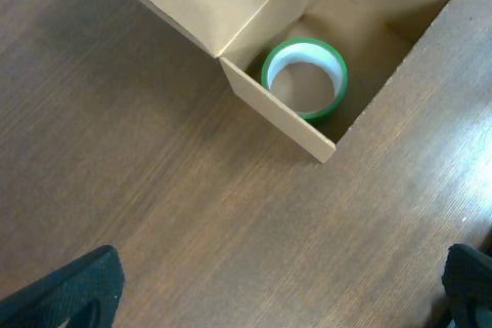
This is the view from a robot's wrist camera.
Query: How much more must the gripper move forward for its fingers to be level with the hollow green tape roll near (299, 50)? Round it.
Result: 0.31 meters
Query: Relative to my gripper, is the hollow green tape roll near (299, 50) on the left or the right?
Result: right
